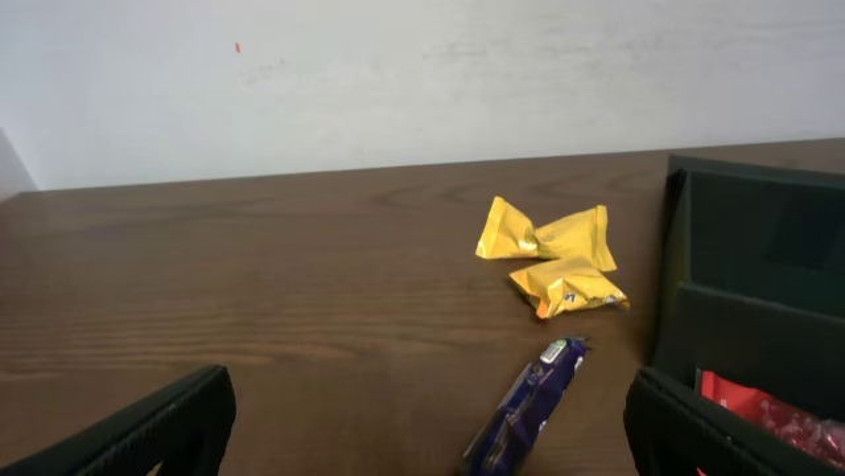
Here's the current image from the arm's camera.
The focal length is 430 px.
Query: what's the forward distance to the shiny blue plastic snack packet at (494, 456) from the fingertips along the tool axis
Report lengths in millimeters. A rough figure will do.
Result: 73mm.
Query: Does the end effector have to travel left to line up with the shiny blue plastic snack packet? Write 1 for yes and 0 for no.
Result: 0
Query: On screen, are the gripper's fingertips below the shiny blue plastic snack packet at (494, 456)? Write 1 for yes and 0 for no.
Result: 0.
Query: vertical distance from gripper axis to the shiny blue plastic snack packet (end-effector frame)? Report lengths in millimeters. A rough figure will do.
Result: Down 119mm.
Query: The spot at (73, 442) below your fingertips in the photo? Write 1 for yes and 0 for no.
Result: 1.
